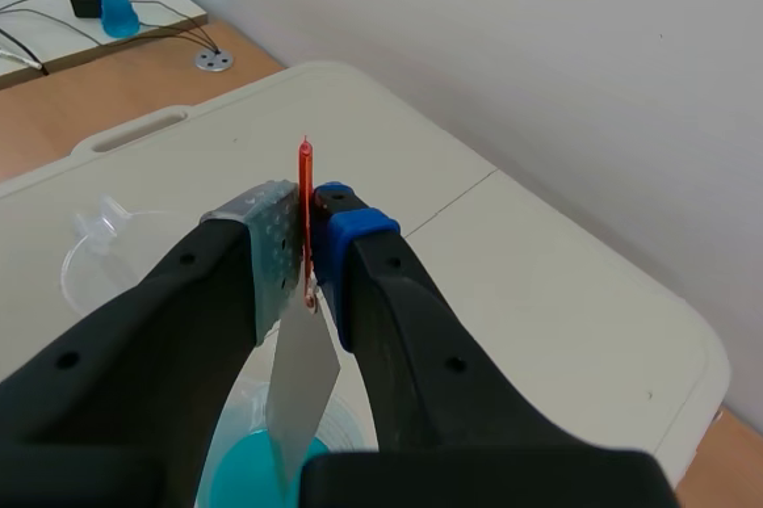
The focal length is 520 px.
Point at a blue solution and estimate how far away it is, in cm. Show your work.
Position in the image: (118, 19)
Edge pixels: (101, 16), (132, 8)
Span in pixels = √((132 − 101)² + (16 − 8)²) = 32 px
Physical span ≈ 5.9 cm
Distance from the camera = focal length × physical span ÷ span in pixels = 520 × 5.9 ÷ 32 = 95.9 cm
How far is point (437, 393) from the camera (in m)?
0.061
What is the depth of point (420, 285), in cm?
8.3
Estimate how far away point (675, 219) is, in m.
0.598
